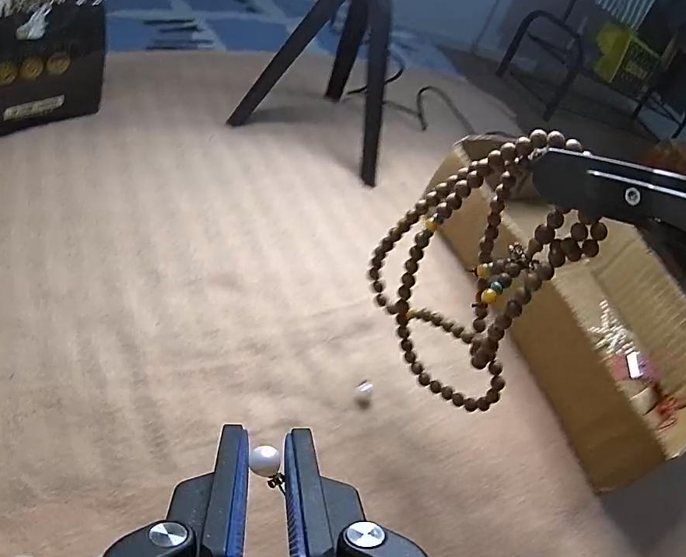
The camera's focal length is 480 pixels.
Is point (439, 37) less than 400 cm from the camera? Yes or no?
yes
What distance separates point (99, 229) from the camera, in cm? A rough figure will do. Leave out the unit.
25
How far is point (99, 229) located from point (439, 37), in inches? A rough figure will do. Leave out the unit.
79
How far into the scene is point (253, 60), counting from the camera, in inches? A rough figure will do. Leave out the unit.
18
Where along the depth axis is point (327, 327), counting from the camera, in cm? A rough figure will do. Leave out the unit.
26
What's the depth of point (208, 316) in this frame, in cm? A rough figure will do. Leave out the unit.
24
